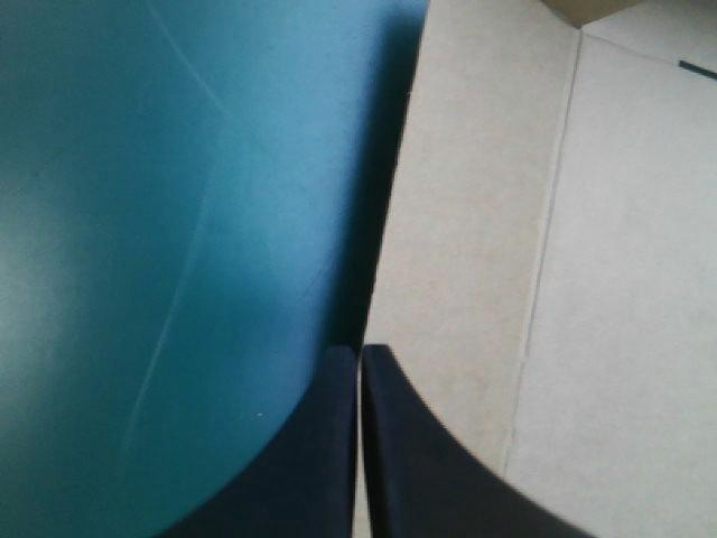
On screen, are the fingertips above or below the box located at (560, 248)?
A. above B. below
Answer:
B
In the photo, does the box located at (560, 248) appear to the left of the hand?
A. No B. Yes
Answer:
A
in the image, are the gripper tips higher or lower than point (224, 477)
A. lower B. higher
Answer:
B
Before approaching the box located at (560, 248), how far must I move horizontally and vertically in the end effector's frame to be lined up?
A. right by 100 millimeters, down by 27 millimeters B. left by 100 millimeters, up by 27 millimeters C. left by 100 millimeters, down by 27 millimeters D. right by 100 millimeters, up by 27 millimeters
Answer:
A
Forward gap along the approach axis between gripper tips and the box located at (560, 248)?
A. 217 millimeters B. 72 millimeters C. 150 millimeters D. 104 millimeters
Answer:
C
